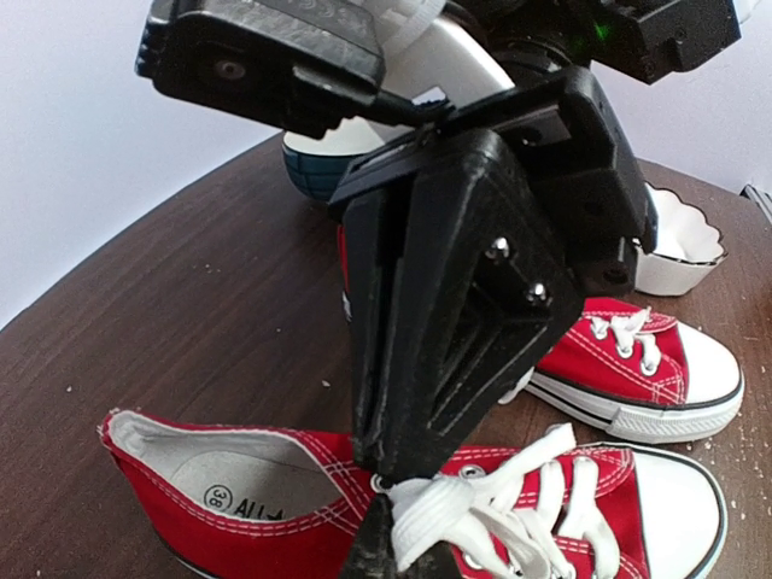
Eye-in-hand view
Query: Suppose a haze effect is added that grows stronger toward the bottom of the picture; which of the shoe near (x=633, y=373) or the insole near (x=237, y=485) looks hazier?
[a] the shoe
[b] the insole
Result: b
Query: If you pan a magnifier downward starting at the photo's top edge, which of the insole or the shoe does it pass over first?
[a] the shoe
[b] the insole
Result: a
Query: If this photo were rotated 180 degrees, would the insole end up left of centre?
[a] yes
[b] no
Result: b
Query: With x set to the insole's center column, would img[:, x:] contain the white rubber toe cap near (x=714, y=368)'s center?
[a] yes
[b] no
Result: a
